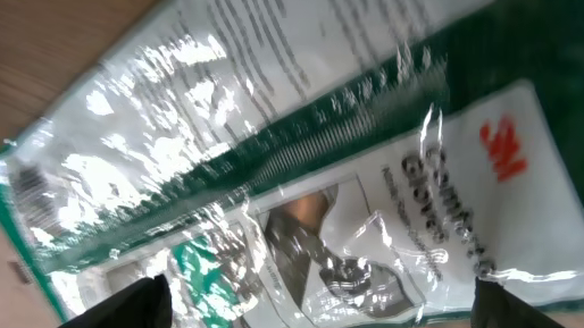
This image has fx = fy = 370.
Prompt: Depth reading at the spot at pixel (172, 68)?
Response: 14.3 cm.

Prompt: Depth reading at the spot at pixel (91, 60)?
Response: 16.2 cm.

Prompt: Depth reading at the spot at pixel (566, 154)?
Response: 9.1 cm.

